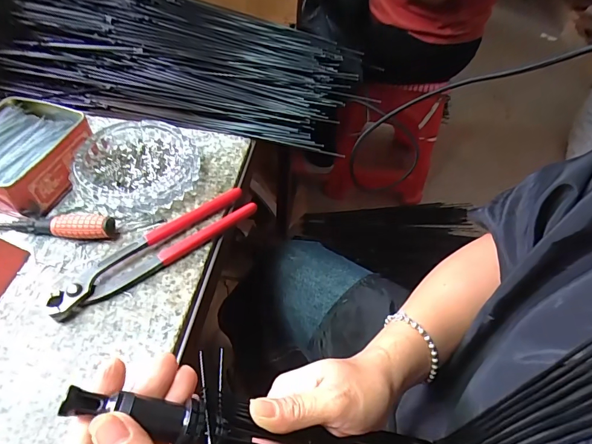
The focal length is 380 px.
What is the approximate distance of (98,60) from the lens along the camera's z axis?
1.784ft

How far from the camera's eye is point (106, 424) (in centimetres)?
17.0

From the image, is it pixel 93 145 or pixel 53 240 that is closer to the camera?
pixel 53 240

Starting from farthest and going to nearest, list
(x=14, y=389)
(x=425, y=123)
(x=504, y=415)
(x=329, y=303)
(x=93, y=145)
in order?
1. (x=425, y=123)
2. (x=329, y=303)
3. (x=93, y=145)
4. (x=14, y=389)
5. (x=504, y=415)

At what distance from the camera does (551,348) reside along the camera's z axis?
224 millimetres

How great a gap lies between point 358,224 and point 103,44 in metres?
1.070

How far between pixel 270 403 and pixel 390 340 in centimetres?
11.2

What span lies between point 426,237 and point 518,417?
1.226 meters

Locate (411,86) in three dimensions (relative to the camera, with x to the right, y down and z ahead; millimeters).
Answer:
(362, -424, 1185)

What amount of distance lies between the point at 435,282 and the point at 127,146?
357mm

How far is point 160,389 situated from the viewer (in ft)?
0.648

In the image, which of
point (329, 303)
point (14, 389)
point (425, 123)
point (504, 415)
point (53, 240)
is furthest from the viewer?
point (425, 123)

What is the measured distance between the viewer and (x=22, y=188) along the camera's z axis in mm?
356

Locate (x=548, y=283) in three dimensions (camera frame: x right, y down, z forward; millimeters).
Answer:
(178, 43, 268)

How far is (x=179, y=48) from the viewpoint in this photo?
0.551 m

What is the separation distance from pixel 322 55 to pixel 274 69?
9.1cm

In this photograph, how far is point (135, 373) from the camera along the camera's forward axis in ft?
0.941

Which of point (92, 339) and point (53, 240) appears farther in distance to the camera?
point (53, 240)

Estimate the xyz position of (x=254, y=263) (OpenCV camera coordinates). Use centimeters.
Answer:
(-13.2, 13.1, 119.8)

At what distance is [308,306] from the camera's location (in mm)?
487

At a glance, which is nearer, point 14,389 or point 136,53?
point 14,389

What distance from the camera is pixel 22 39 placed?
573mm

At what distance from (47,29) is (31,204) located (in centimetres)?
37.2
